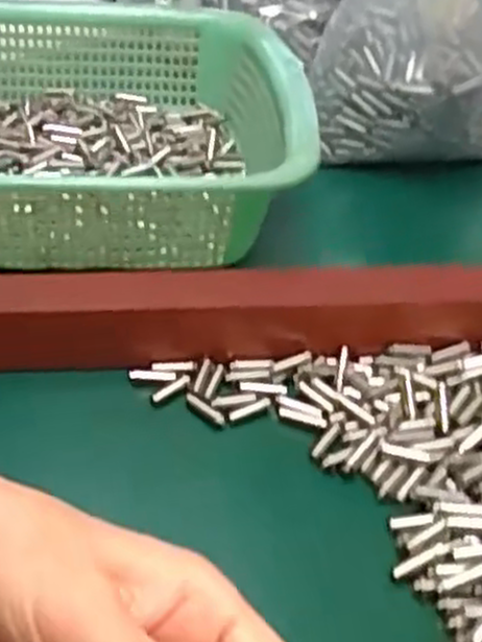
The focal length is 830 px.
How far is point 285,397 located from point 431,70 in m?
0.236

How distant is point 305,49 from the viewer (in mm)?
564

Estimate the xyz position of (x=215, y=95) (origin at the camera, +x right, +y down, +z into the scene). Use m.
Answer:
(-0.018, -0.154, 0.558)

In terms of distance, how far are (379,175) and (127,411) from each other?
10.53 inches

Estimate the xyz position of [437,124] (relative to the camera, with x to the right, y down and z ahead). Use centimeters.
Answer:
(11.7, -12.0, 51.1)

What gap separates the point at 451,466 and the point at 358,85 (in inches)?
9.93

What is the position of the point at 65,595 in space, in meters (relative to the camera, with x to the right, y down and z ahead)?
(-0.046, 0.071, 0.218)

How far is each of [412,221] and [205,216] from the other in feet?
0.563

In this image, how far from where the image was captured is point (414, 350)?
40.8 cm

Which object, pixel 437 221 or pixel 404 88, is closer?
pixel 404 88

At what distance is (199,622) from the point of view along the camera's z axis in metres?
0.239

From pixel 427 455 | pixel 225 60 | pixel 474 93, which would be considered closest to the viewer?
pixel 427 455

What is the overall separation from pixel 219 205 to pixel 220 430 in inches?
5.82

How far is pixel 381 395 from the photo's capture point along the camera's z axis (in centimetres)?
39.3

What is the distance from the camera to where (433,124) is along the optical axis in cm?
51.2

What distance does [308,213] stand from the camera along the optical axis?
572 mm

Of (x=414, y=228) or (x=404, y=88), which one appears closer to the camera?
(x=404, y=88)

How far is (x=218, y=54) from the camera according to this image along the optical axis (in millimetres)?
546

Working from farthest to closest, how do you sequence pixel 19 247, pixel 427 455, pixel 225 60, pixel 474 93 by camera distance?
pixel 225 60 → pixel 474 93 → pixel 19 247 → pixel 427 455

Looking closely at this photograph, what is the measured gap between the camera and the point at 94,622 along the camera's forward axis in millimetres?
215

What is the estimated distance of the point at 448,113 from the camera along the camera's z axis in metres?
0.502

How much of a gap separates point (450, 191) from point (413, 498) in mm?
271

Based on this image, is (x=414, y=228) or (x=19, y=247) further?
(x=414, y=228)
